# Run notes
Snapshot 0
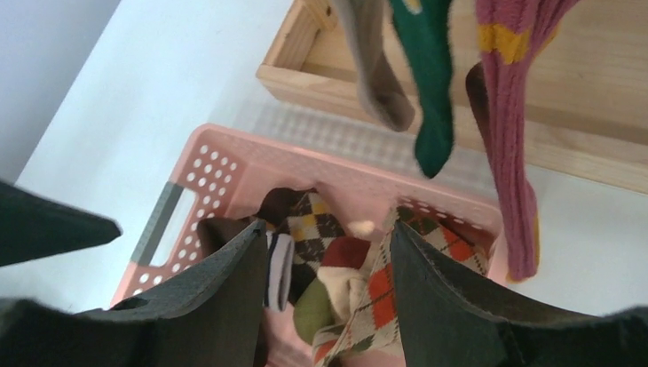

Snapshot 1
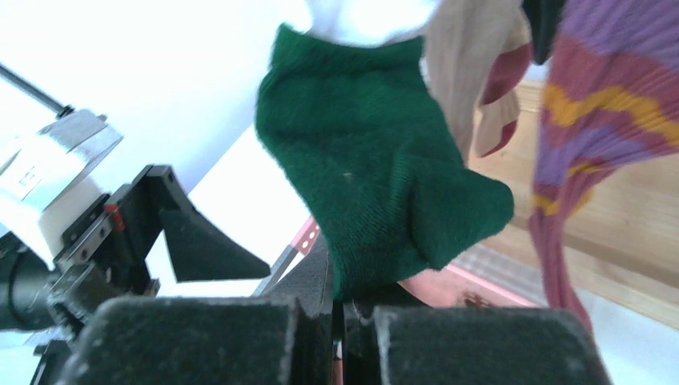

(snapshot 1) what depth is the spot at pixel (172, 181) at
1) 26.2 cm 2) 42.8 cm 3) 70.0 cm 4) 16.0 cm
1

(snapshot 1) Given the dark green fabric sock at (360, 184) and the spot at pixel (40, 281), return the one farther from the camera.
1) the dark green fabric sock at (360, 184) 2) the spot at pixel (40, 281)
2

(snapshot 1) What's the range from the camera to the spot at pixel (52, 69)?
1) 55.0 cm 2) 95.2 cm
1

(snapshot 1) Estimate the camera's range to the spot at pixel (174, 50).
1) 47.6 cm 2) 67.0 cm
2

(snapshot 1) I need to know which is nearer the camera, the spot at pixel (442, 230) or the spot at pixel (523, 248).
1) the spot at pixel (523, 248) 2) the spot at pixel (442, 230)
2

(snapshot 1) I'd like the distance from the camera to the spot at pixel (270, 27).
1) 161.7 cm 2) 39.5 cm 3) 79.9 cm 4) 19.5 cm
3

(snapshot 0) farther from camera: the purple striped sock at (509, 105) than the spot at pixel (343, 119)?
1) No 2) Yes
1

